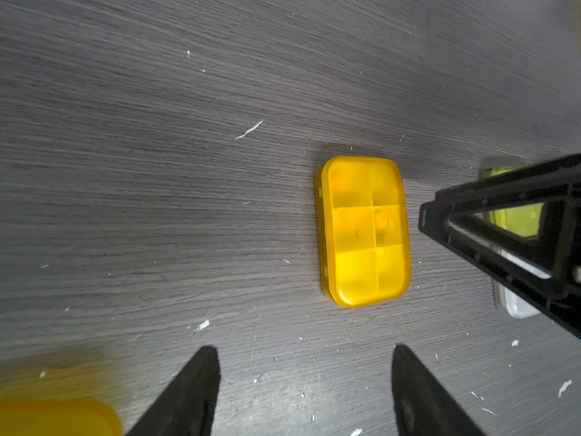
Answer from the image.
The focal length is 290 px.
How much do the fingers need to go left or right to get in line with the lid at pixel x=363, y=207 (cm)? No need to be exact.
Answer: Maybe 5 cm right.
Tell me the distance from the viewpoint to the lid at pixel x=363, y=207. Report lengths in cm. No need to be exact.
Answer: Its depth is about 20 cm.
